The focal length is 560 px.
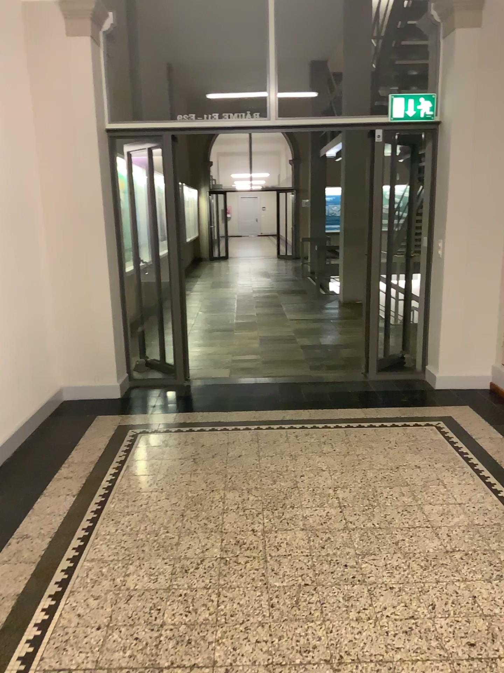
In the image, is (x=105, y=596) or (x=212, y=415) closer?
(x=105, y=596)

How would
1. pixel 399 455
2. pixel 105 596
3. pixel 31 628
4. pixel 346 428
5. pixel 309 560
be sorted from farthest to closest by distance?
pixel 346 428
pixel 399 455
pixel 309 560
pixel 105 596
pixel 31 628

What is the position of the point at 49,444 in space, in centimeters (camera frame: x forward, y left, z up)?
(370, 133, -76)

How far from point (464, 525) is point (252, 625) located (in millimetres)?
1188

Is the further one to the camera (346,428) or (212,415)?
(212,415)

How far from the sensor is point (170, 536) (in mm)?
2625

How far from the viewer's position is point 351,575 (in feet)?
7.61

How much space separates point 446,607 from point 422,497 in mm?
836

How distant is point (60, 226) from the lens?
4355 millimetres

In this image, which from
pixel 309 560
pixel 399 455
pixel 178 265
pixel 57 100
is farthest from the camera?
pixel 178 265

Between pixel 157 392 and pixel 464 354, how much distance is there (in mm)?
2536

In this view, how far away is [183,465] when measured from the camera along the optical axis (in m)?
3.36

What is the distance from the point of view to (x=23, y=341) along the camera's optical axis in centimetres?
382

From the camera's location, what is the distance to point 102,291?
4434 mm

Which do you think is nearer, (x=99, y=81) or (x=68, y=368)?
(x=99, y=81)

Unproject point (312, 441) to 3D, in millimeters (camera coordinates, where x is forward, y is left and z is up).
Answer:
(3686, -406, -741)

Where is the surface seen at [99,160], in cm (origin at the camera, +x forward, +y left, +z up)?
(424, 115, 128)

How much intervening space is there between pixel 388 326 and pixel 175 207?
2.10 m

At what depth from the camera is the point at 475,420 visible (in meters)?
3.93

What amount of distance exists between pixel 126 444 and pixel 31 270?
55.3 inches

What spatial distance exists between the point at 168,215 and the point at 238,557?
3.13m

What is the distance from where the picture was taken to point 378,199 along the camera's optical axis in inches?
183

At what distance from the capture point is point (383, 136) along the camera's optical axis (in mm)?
4555
